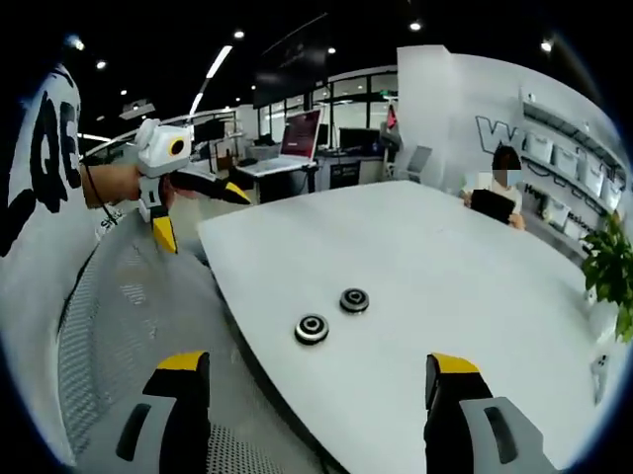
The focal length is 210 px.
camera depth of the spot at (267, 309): 29cm
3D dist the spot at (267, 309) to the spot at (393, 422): 23cm
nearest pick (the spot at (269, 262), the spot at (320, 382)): the spot at (320, 382)
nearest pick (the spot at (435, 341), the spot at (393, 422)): the spot at (393, 422)
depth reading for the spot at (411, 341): 25cm
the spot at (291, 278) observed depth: 35cm
